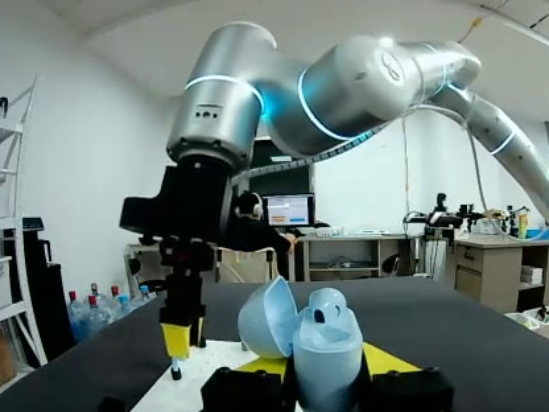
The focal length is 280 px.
How much farther off is pixel (467, 189) than pixel (350, 388)?
Answer: 2.40 m, approximately.
Need depth of pixel (218, 136) from the camera.
Answer: About 0.25 m from the camera.
Which is nearer in depth, pixel (407, 173) or pixel (535, 320)?
Answer: Pixel (535, 320) is closer.
How far is pixel (411, 271) from where the picture was taken?
Answer: Approximately 2.36 m.
Depth reading at pixel (103, 235)?
Answer: About 2.16 m from the camera.
If you stretched a string from pixel (535, 320) straight to pixel (411, 271), how long would it be?
Answer: Around 1.38 m.
